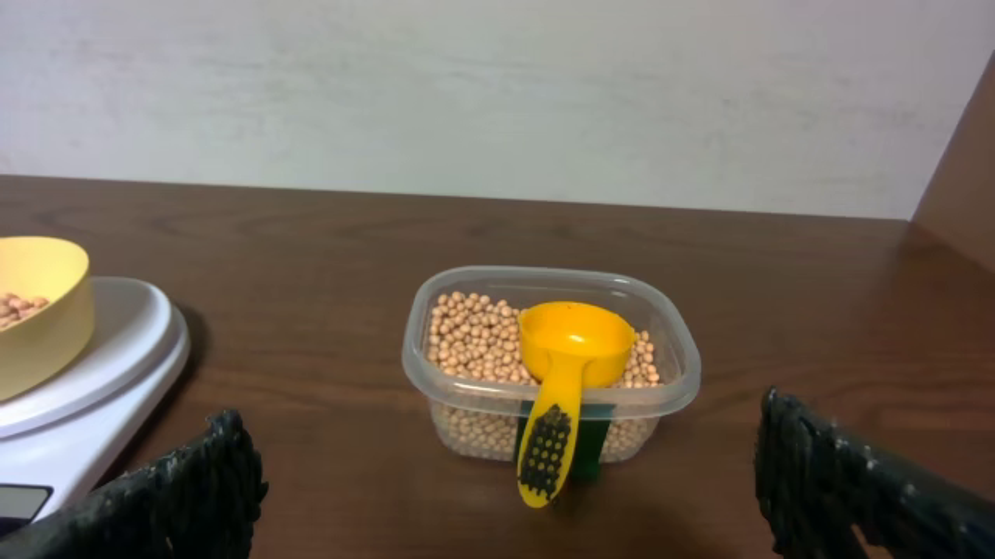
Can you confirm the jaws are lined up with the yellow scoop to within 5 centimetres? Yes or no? no
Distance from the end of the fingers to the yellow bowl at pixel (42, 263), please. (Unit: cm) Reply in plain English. About 35.2 centimetres straight-line.
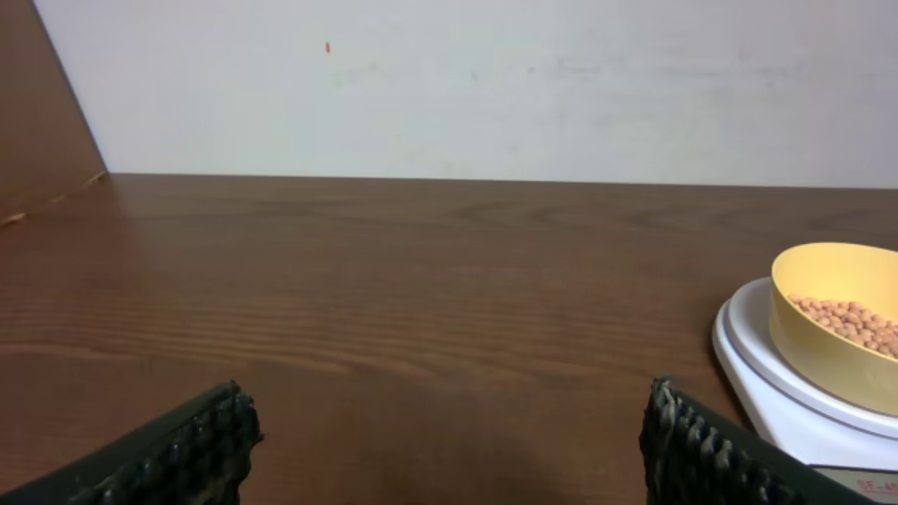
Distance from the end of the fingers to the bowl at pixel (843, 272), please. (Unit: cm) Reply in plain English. About 33.7 centimetres straight-line.
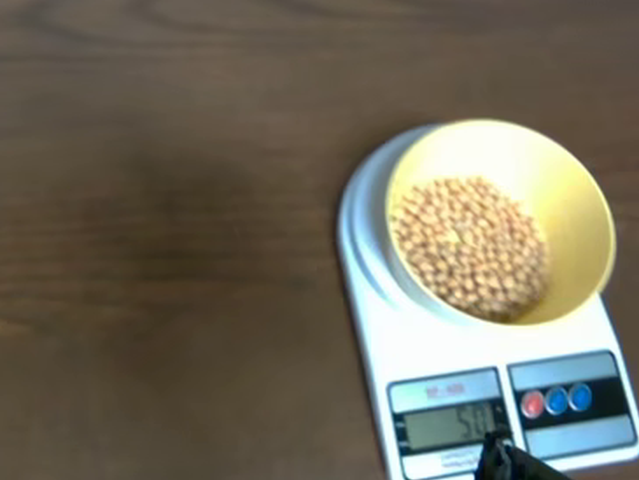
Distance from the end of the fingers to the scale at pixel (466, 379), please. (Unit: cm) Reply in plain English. About 26.7 centimetres straight-line.
